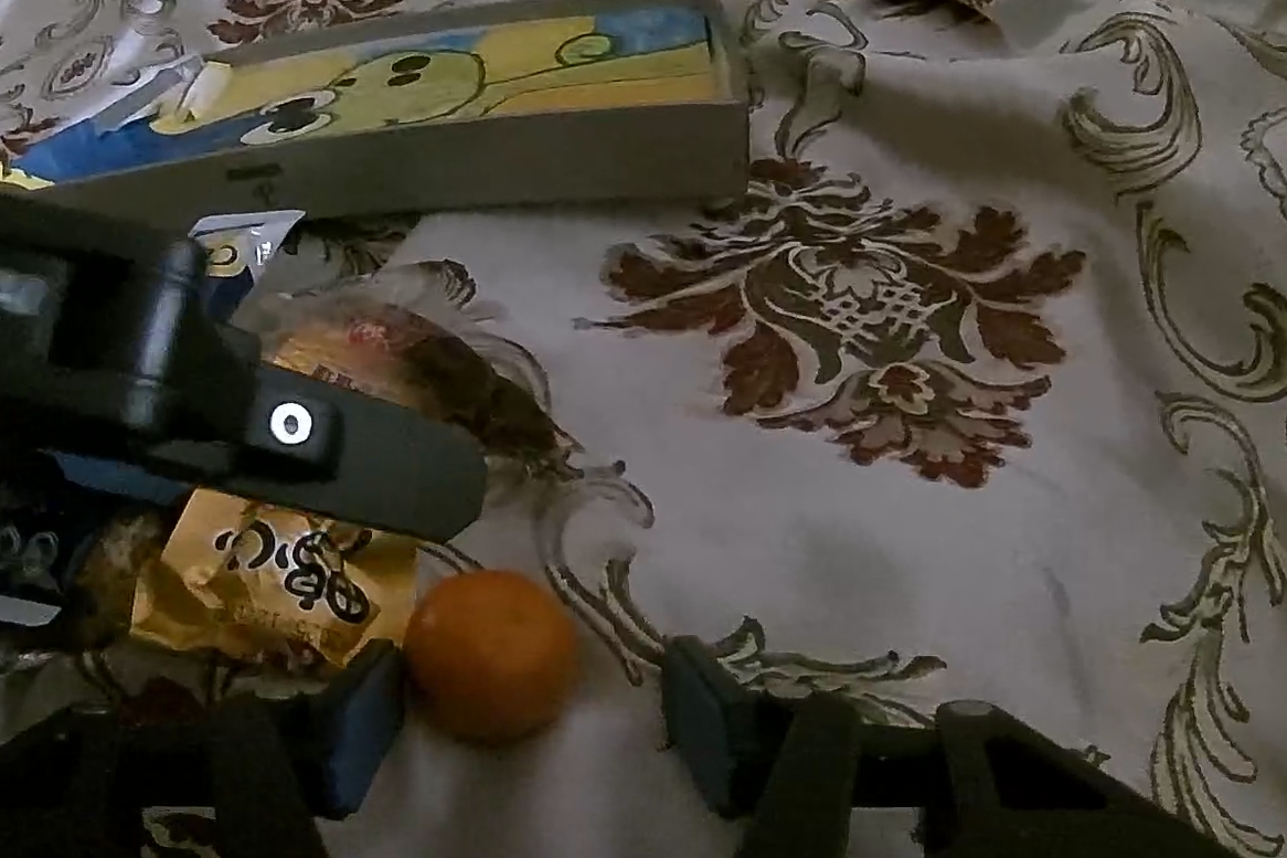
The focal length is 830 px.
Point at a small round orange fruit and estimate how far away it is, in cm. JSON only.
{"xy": [490, 654], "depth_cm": 15.1}
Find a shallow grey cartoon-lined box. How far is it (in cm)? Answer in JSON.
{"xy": [479, 161], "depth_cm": 27.7}
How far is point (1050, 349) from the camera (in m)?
0.209
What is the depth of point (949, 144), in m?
0.268
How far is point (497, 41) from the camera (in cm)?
46.0
